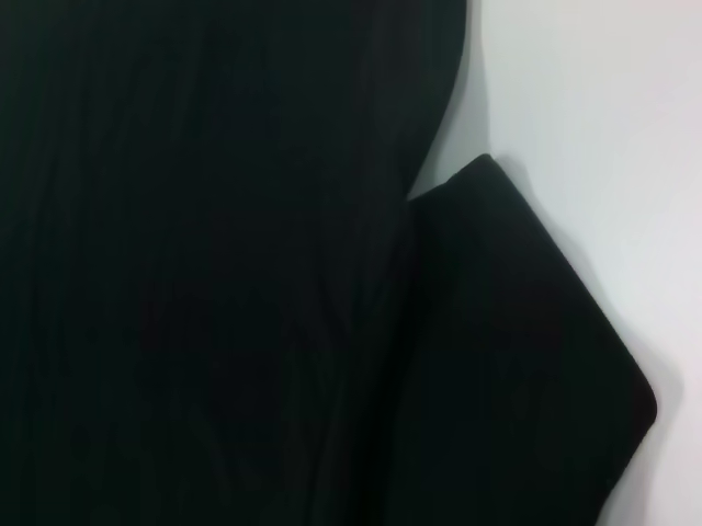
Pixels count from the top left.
1. the depth at point 173,129 (inches)?
~14.0in
2. Is point 123,323 more distant from the camera than 20in?
no
3. Give the depth of point 59,198 relative to the camera. In inches, please.
~14.8in
